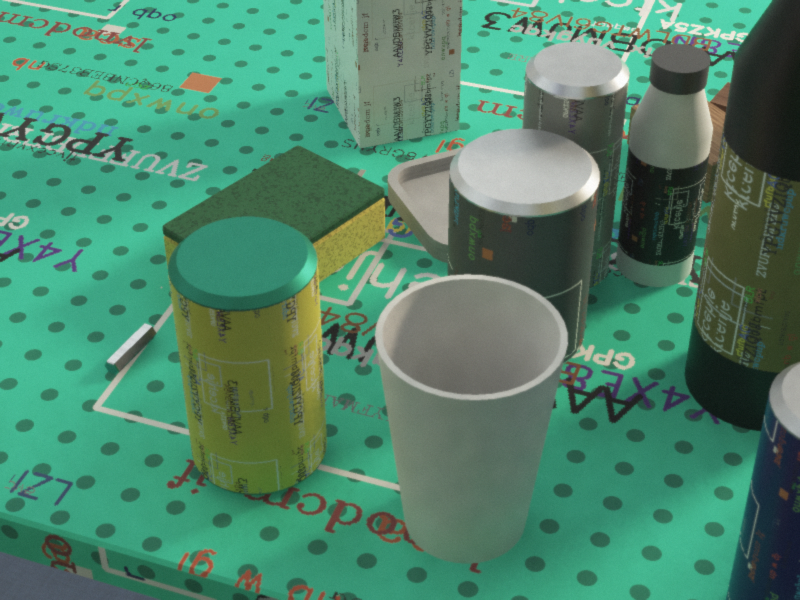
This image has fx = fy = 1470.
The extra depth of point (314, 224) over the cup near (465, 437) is 8.1 inches.
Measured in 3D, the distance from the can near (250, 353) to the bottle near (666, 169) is 10.3 inches.
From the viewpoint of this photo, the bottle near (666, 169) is 30.4 inches away.
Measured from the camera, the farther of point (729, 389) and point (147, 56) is point (147, 56).
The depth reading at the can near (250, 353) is 25.2 inches.
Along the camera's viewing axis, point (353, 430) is 28.9 inches out.
